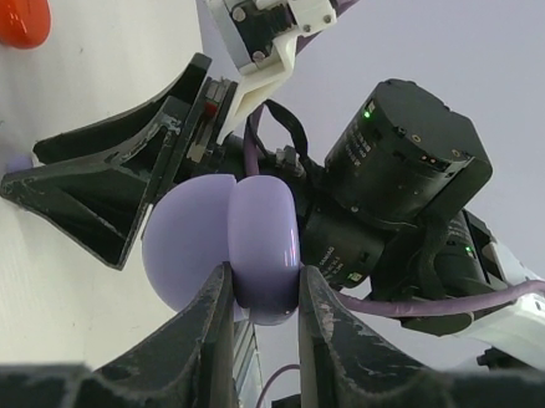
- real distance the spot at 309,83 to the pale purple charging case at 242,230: 0.701 m
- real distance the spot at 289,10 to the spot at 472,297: 0.178 m
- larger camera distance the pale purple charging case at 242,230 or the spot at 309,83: The spot at 309,83
